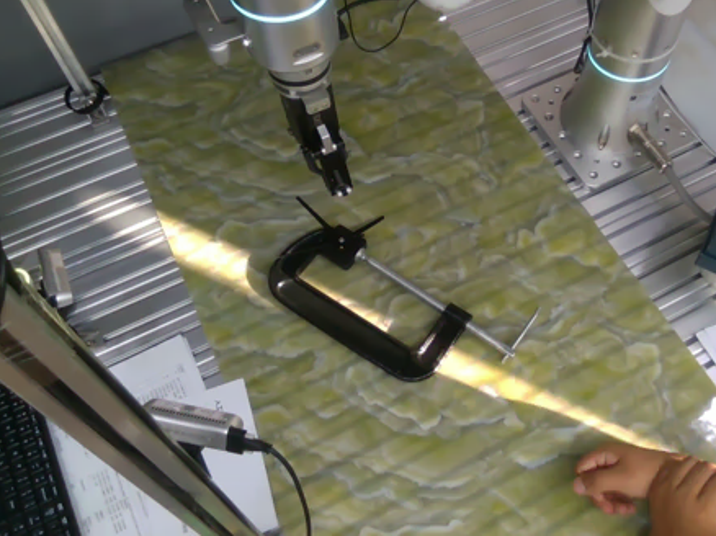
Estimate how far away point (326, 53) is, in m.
0.783
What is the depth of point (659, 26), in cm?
102.7
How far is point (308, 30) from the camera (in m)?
0.741
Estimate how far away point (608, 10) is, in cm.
104.8
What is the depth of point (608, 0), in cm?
104.3
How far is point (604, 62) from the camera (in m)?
1.113
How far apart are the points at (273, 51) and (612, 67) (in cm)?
54.9
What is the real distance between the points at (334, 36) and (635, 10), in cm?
44.3
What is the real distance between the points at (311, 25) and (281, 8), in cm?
4.1
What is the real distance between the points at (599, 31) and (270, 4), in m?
0.550
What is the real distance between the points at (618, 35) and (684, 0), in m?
0.097
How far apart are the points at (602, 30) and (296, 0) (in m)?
0.525
